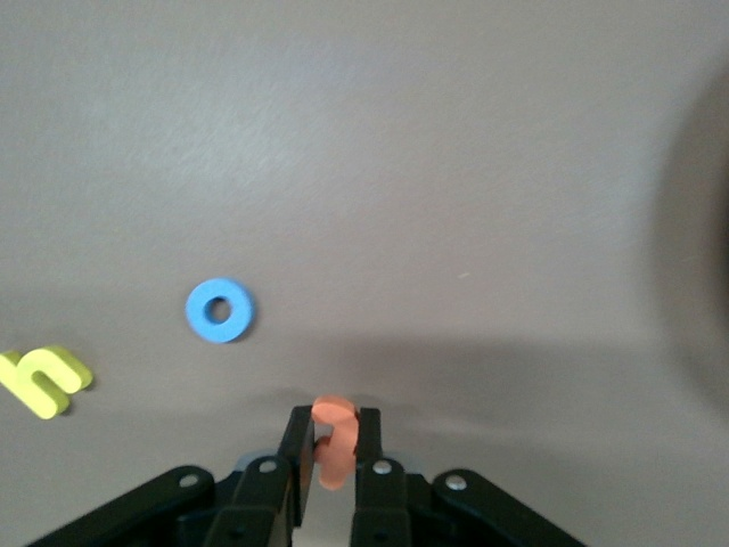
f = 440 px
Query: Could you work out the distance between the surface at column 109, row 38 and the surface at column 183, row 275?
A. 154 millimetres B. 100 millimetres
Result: B
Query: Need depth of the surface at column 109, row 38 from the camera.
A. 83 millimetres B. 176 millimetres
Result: B
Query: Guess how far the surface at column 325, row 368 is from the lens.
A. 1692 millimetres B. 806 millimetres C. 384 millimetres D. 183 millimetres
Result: D
